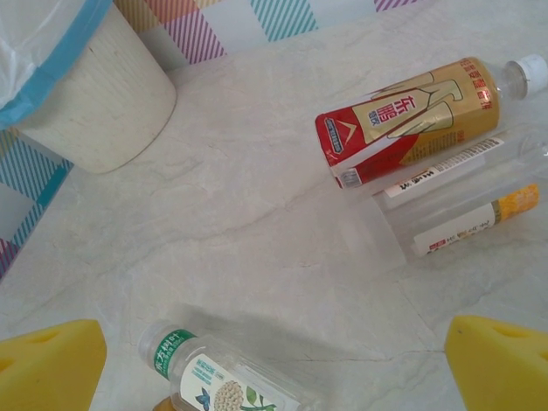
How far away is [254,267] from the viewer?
340mm

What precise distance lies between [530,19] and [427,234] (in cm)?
28.1

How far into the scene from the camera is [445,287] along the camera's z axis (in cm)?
25.6

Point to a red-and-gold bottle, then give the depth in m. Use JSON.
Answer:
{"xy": [413, 117], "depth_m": 0.274}

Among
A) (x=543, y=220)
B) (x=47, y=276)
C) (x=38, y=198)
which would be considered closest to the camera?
(x=543, y=220)

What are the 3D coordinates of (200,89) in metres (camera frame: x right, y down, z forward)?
(-0.122, -0.193, 0.569)

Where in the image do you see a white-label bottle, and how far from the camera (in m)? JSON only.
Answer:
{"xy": [220, 383], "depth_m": 0.230}

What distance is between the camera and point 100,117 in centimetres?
47.9

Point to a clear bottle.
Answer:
[466, 213]

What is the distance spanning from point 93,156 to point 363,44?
16.69 inches

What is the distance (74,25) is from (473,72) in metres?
0.436

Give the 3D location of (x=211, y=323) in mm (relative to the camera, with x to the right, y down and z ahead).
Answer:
(-59, 112, 327)

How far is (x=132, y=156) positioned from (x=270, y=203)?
0.290 metres

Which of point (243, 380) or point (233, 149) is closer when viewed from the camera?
point (243, 380)

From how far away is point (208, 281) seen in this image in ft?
1.165

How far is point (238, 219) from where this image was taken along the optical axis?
1.255 feet

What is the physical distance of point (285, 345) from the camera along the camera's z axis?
0.285 meters

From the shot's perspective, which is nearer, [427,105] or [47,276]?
[427,105]

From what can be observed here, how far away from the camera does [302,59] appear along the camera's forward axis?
48.7 cm

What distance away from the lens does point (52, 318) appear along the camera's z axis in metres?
0.433
